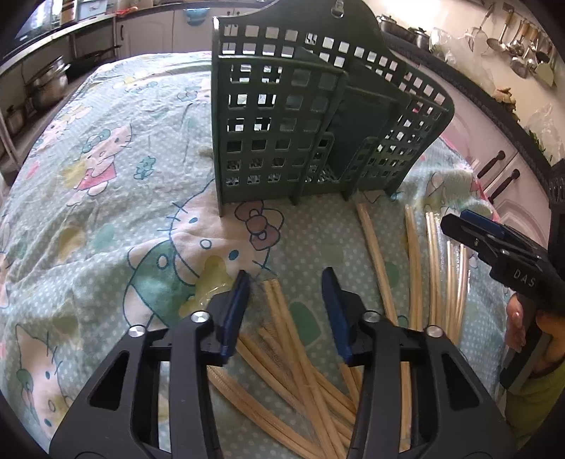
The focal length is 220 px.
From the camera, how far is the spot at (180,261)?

11.8 cm

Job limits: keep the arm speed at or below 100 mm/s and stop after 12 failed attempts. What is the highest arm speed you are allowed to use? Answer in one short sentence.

The highest arm speed I may use is 100 mm/s.

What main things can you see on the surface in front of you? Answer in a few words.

Green basket, wooden sticks, patterned cloth

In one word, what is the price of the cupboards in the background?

Unknown

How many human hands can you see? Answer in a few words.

One hand

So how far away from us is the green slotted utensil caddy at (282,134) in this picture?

11.4 cm

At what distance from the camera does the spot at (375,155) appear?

15.2 cm

